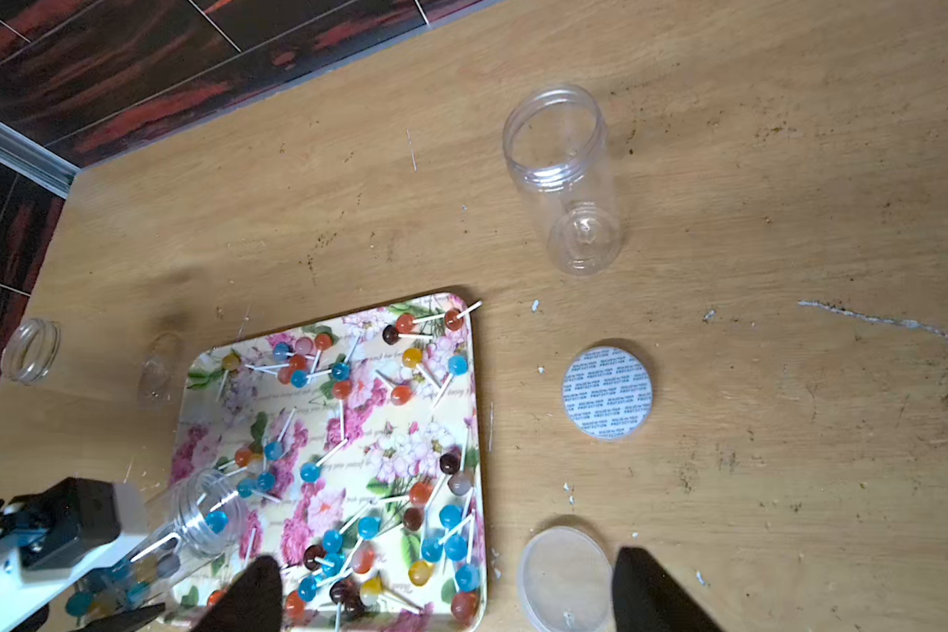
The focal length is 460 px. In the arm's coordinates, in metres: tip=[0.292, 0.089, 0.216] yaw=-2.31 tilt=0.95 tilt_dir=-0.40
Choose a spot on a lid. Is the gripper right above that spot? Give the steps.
Lid: pixel (563, 580)
Spot straight below the gripper: (587, 550)
Gap right in the picture ≈ -0.015 m
Gap up in the picture ≈ -0.015 m
Picture right, in the arm's axes = (cos(yaw), sin(yaw)) = (cos(-2.31), sin(-2.31)) = (-0.674, -0.739)
Picture up, in the arm's axes = (-sin(yaw), cos(yaw)) = (0.739, -0.674)
Move = gap right × picture right + gap up × picture up = -0.015 × (-0.674, -0.739) + (-0.015) × (0.739, -0.674) = (-0.001, 0.021) m
Target = tip + move = (0.292, 0.089) + (-0.001, 0.021) = (0.291, 0.110) m
Distance to move = √((-0.001)² + 0.021²) = 0.021 m
Lined up (within 0.02 m)? 0.021 ≥ 0.02, so no
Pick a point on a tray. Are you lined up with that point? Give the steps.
Tray: pixel (238, 407)
Spot straight below the gripper: (587, 550)
Gap right in the picture ≈ -0.295 m
Gap up in the picture ≈ 0.103 m
Picture right, in the arm's axes = (cos(yaw), sin(yaw)) = (cos(-2.31), sin(-2.31)) = (-0.674, -0.739)
Picture up, in the arm's axes = (-sin(yaw), cos(yaw)) = (0.739, -0.674)
Move = gap right × picture right + gap up × picture up = -0.295 × (-0.674, -0.739) + 0.103 × (0.739, -0.674) = (0.275, 0.149) m
Target = tip + move = (0.292, 0.089) + (0.275, 0.149) = (0.567, 0.238) m
Distance to move = √(0.275² + 0.149²) = 0.313 m
Lined up (within 0.02 m)? 0.313 ≥ 0.02, so no
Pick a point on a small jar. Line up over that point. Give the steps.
Small jar: pixel (555, 129)
Spot straight below the gripper: (587, 550)
Gap right in the picture ≈ 0.022 m (as if seen from straight overhead; perspective puts the point's pixel left of the landing spot)
Gap up in the picture ≈ 0.190 m
Picture right, in the arm's axes = (cos(yaw), sin(yaw)) = (cos(-2.31), sin(-2.31)) = (-0.674, -0.739)
Picture up, in the arm's axes = (-sin(yaw), cos(yaw)) = (0.739, -0.674)
Move = gap right × picture right + gap up × picture up = 0.022 × (-0.674, -0.739) + 0.190 × (0.739, -0.674) = (0.126, -0.144) m
Target = tip + move = (0.292, 0.089) + (0.126, -0.144) = (0.418, -0.055) m
Distance to move = √(0.126² + (-0.144)²) = 0.191 m
Lined up before the move (within 0.02 m)? 0.191 ≥ 0.02, so no
